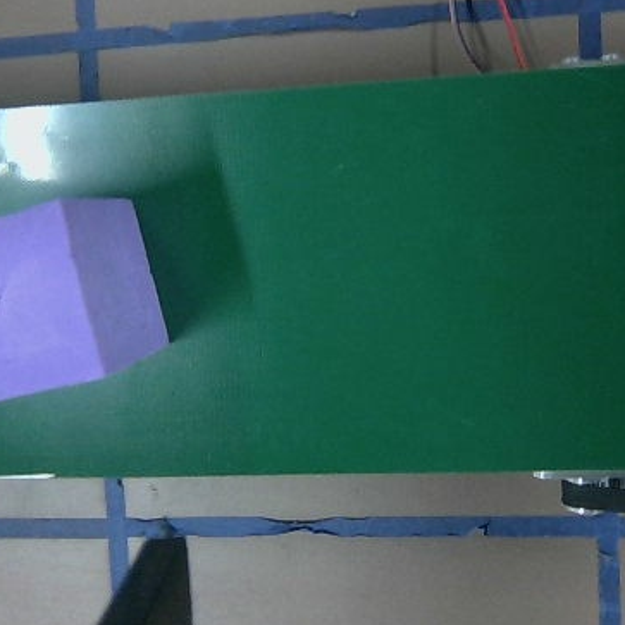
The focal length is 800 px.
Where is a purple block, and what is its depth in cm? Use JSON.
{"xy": [31, 300], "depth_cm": 26.9}
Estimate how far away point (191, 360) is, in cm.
31.0
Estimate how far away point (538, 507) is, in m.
0.37
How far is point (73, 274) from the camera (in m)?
0.27
